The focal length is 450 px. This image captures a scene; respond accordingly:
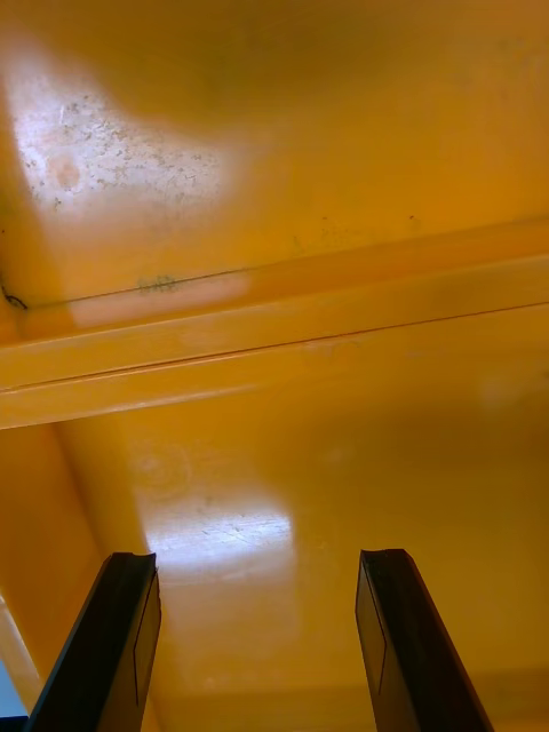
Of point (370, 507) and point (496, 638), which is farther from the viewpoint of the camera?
point (496, 638)

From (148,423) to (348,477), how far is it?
10.8cm

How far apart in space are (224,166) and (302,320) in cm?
9.0

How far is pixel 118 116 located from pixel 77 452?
16.7 cm

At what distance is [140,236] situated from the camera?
0.669ft

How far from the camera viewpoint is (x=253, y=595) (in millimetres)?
264

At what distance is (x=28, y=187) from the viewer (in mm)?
200

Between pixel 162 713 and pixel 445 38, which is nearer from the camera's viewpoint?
pixel 445 38

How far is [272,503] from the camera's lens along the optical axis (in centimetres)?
24.4

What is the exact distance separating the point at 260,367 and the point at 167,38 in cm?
14.0

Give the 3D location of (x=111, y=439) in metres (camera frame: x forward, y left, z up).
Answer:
(0.237, 0.080, -0.045)

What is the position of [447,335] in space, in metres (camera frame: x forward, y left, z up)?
(0.144, -0.059, 0.006)

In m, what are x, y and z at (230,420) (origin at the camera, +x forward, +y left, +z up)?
(0.230, 0.017, -0.033)

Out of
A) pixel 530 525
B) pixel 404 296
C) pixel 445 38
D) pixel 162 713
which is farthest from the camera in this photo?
pixel 162 713

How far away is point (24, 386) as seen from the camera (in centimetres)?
15.8

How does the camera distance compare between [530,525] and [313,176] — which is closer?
[313,176]

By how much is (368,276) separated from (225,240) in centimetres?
7.7

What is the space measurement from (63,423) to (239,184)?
0.151 metres

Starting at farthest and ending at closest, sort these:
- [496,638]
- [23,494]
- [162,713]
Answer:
1. [162,713]
2. [496,638]
3. [23,494]

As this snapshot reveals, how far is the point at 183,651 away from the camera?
0.924 ft

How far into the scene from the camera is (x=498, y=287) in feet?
0.455

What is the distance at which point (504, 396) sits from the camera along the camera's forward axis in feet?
0.714

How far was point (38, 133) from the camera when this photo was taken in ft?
0.632
